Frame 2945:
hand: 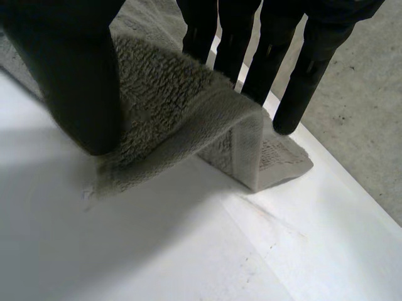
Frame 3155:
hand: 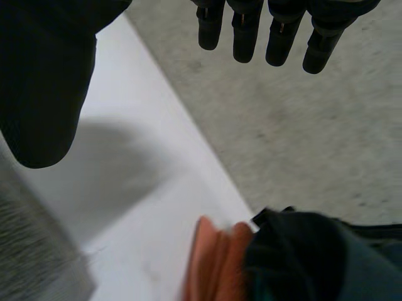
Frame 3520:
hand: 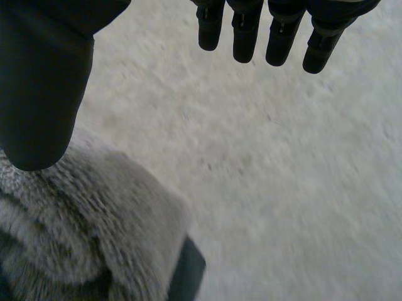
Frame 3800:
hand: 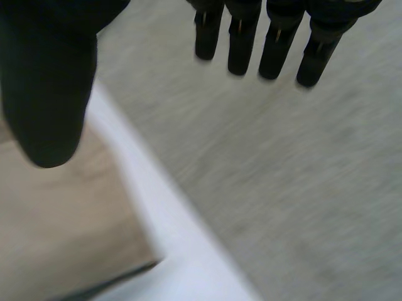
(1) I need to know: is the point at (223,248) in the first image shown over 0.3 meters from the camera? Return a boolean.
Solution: false
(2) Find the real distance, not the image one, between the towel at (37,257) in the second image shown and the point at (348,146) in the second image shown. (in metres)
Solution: 0.54
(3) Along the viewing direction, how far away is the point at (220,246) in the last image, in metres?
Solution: 0.61
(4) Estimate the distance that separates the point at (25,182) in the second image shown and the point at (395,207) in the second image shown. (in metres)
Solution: 0.62
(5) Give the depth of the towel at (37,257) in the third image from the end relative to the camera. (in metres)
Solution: 0.12
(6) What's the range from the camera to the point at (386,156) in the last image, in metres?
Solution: 0.50
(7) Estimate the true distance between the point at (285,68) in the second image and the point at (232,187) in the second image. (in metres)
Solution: 0.27
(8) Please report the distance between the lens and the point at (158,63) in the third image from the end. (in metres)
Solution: 0.55
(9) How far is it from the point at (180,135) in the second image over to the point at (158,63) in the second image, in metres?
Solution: 0.22
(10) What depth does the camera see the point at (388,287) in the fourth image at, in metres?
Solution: 0.47
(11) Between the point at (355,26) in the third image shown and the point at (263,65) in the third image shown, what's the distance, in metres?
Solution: 0.23
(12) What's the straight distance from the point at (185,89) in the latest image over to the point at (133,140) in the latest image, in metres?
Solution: 0.21
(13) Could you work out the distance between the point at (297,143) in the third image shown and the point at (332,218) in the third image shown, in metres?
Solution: 0.20
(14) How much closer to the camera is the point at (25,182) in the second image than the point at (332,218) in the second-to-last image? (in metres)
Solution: 0.46
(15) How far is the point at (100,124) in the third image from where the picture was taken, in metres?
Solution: 0.57
